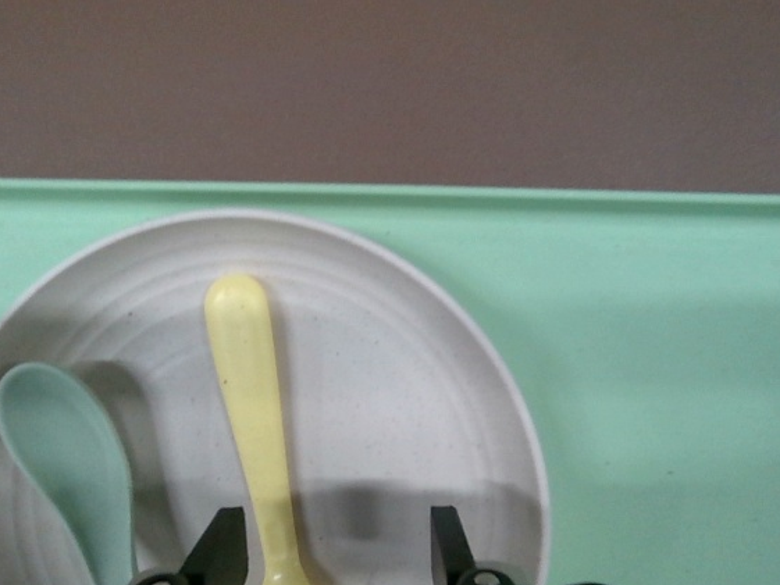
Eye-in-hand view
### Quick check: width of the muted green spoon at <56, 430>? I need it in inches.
roughly 1.2 inches

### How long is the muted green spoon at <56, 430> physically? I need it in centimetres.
7.5 centimetres or so.

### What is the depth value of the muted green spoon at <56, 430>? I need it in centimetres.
The muted green spoon at <56, 430> sits about 18.3 centimetres away.

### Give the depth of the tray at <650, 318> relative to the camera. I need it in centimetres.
Approximately 18.8 centimetres.

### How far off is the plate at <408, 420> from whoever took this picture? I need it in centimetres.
Estimated at 19.1 centimetres.

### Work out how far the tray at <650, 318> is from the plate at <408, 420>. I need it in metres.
The distance is about 0.092 metres.

